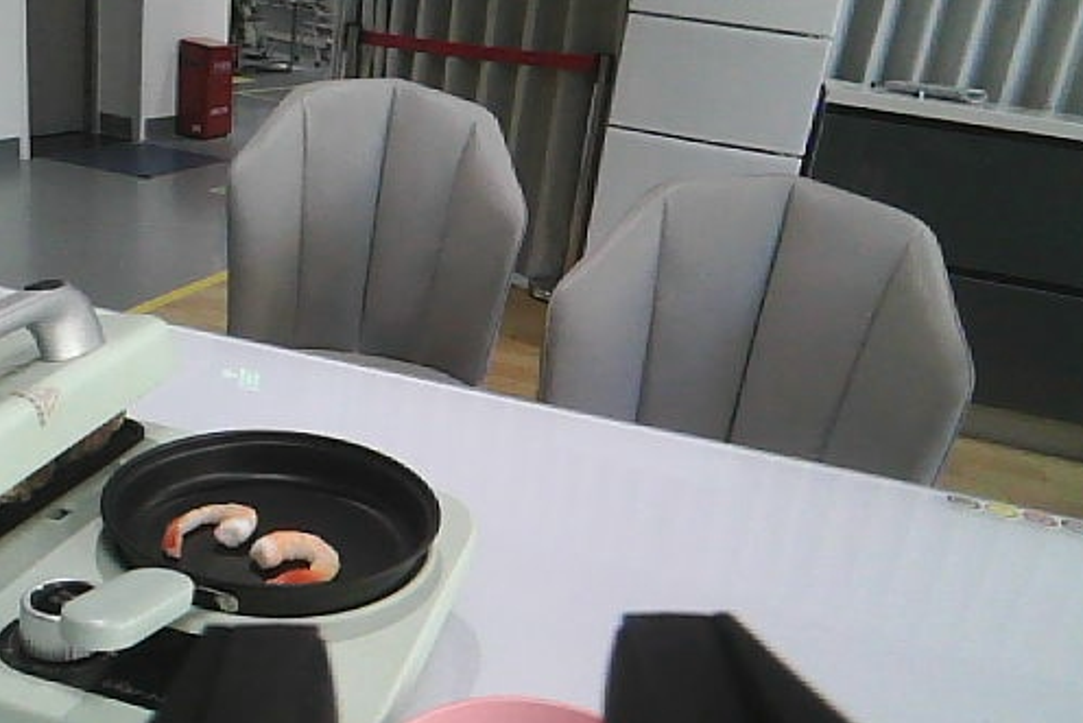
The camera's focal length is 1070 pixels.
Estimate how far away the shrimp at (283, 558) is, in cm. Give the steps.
Actual size ≈ 4.0 cm
Endpoints: (252, 558), (337, 558)
Size in the image = 337 - 252 = 85 px
Depth = focal length × actual size / size in the image = 1070 × 4.0 / 85 = 50.4 cm
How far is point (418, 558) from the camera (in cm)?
49.7
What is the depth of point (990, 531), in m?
0.79
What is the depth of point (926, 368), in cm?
117.2
